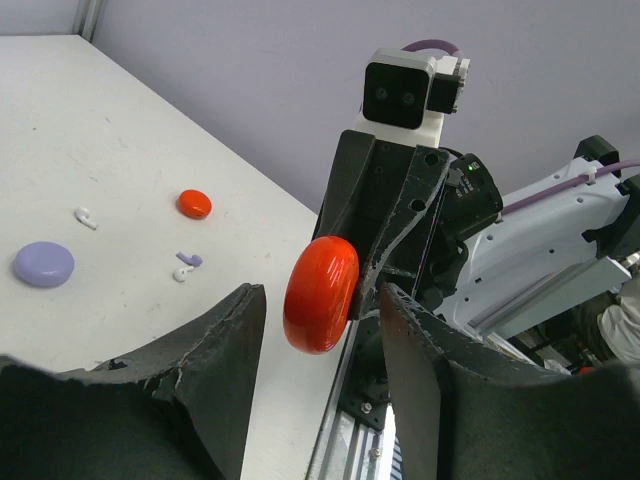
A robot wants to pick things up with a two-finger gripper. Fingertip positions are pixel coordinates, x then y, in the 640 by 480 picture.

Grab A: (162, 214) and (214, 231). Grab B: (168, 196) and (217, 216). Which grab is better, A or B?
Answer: B

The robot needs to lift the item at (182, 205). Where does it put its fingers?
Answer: [[171, 195], [214, 218]]

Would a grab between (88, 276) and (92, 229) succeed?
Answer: No

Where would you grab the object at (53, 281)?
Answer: [[0, 261], [82, 275]]

